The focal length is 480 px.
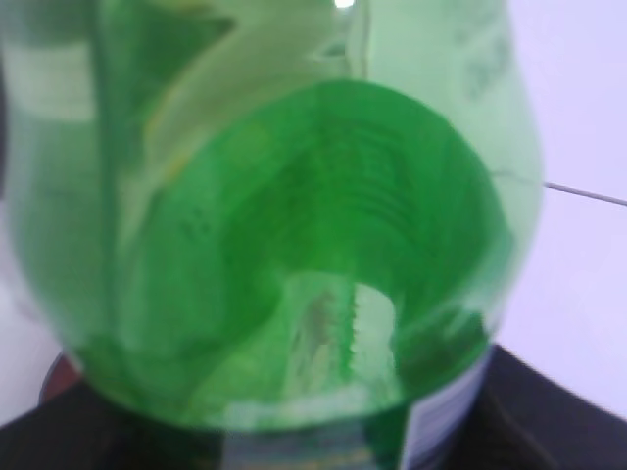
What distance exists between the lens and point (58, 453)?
58mm

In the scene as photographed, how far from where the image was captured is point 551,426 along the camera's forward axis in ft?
0.204

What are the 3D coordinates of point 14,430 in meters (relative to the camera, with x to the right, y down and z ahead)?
(-0.040, 0.028, 0.064)

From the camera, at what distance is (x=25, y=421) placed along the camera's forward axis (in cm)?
6.5

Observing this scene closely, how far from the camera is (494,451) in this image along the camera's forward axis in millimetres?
58

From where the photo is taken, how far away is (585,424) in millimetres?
63

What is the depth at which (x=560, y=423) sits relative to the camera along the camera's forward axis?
0.063 metres

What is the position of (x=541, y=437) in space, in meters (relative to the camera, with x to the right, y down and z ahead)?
(0.028, 0.027, 0.059)

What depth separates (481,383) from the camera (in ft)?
0.250

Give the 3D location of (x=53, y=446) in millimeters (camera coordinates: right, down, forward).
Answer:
(-32, 28, 59)

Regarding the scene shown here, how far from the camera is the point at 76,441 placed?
0.200 ft

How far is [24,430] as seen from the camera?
6.4 centimetres
